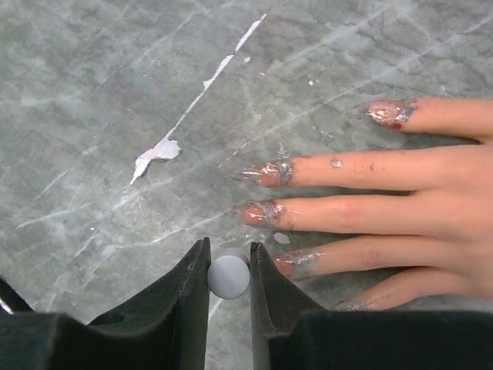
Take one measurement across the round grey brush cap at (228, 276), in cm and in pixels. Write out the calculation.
Physical size ≈ 1.8 cm
Endpoints: (228, 250), (228, 298)
Apparent size = 298 - 250 = 48 px
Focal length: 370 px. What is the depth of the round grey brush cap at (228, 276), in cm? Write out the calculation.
Distance from the camera = focal length × physical size / apparent size = 370 × 1.8 / 48 = 13.9 cm
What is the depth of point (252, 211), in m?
0.177
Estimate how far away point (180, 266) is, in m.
0.112
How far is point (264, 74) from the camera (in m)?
0.195
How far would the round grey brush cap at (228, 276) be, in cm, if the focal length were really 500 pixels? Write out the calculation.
Distance from the camera = focal length × physical size / apparent size = 500 × 1.8 / 48 = 18.8 cm
